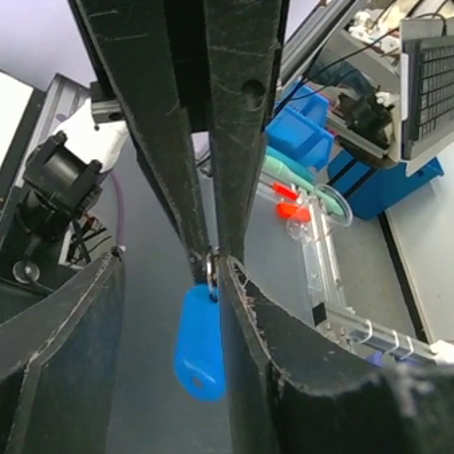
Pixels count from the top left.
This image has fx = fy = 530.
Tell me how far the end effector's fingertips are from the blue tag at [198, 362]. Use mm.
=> My estimate: 40 mm.
